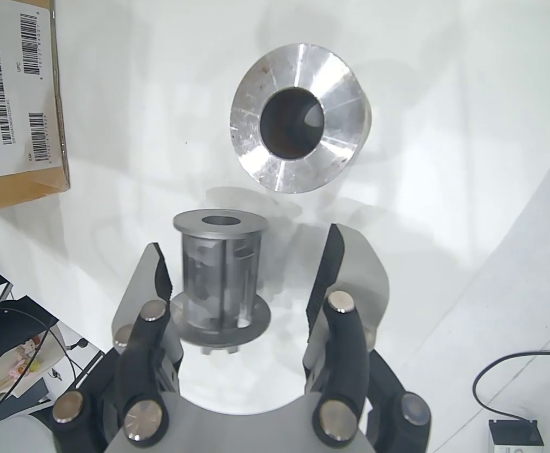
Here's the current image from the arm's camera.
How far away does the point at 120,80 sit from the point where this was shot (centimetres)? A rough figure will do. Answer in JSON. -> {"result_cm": 15}
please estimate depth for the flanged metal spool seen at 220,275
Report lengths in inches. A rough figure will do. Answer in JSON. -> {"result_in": 4}
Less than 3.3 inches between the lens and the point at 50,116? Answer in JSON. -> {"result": false}
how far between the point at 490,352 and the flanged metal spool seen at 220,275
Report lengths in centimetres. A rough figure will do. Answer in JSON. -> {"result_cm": 83}
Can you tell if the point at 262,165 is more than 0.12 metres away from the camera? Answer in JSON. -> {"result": false}
